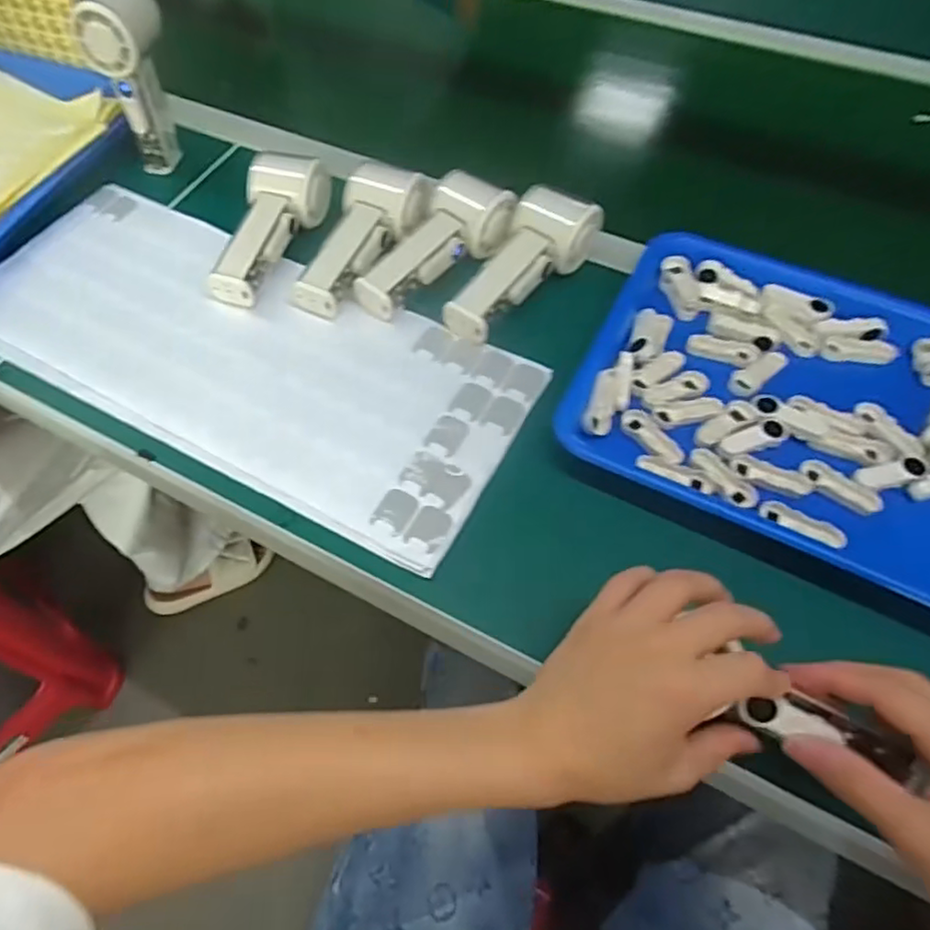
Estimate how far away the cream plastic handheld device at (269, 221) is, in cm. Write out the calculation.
Opposite edges: (301, 157), (244, 309)
Real span ~ 13.9 cm
Span in the image = sqrt((301 - 244)**2 + (309 - 157)**2) = 162 px
Focal length ~ 650 px
Depth = focal length * real span / span in the image = 650 * 13.9 / 162 = 55.8 cm
